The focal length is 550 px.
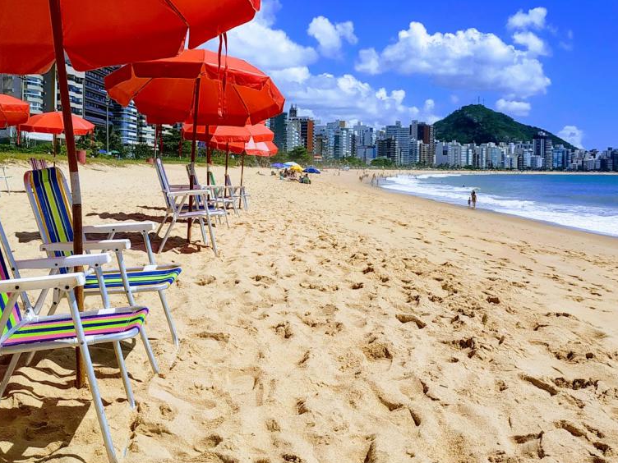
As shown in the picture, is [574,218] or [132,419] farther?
[574,218]

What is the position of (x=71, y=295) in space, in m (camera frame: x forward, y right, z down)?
(2.03, -0.87, 0.24)

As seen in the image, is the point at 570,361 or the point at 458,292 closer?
the point at 570,361

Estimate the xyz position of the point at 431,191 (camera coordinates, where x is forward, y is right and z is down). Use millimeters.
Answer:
(40284, 9032, -2917)

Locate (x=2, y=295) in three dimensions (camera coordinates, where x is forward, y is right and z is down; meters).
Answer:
(2.49, -1.37, 0.29)

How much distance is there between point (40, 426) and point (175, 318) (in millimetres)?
1496

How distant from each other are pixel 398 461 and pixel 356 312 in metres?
1.90

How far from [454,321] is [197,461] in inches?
94.7

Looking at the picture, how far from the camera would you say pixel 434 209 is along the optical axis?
19.6 meters

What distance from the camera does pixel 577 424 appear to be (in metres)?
2.54

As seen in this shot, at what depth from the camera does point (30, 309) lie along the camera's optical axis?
2.68 meters

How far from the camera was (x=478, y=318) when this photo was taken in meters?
4.08

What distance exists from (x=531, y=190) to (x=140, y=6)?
49868 mm

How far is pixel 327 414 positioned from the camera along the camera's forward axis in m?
2.58

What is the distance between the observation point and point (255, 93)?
7367mm

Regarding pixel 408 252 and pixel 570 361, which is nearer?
pixel 570 361

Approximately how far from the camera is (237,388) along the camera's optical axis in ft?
9.25

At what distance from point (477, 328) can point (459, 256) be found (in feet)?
11.5

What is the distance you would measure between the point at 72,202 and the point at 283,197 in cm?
1576

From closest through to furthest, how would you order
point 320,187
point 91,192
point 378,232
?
point 378,232 < point 91,192 < point 320,187

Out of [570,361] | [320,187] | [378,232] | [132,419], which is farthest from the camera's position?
[320,187]

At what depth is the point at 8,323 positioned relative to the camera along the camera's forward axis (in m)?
2.27

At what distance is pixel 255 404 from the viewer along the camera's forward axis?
2.65 m
